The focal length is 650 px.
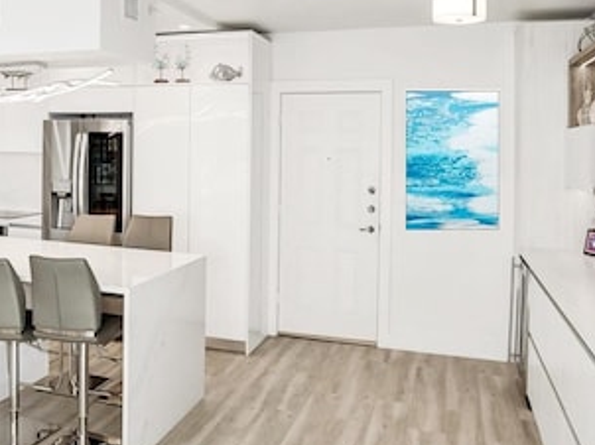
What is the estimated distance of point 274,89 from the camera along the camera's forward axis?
215 inches

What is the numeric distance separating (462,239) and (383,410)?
5.35ft

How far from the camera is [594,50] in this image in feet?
13.0

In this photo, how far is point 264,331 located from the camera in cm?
565

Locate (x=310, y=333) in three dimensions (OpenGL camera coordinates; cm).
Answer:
(8, -92, -567)

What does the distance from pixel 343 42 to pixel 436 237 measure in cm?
173

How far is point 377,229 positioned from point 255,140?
1216 mm

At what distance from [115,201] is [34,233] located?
3.70ft

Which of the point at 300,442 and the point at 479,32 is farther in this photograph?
the point at 479,32

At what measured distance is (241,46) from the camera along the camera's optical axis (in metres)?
4.94

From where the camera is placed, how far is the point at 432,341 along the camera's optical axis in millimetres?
5421

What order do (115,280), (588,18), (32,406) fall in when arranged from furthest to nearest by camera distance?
(588,18), (32,406), (115,280)

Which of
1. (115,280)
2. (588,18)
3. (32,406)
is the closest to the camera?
(115,280)

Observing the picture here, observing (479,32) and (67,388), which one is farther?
(479,32)

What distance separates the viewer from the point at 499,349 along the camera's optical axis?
5313 mm

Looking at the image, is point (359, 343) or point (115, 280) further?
point (359, 343)

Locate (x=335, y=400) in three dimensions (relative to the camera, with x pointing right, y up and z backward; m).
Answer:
(0.22, -1.12, -4.37)

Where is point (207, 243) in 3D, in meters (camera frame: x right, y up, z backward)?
(-0.72, -0.15, -5.14)

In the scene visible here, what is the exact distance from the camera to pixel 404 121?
5.26 metres

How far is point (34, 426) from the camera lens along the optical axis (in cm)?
373

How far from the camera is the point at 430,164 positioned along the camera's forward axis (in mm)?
5258

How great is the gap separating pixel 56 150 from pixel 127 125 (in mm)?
731

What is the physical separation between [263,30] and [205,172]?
131 cm
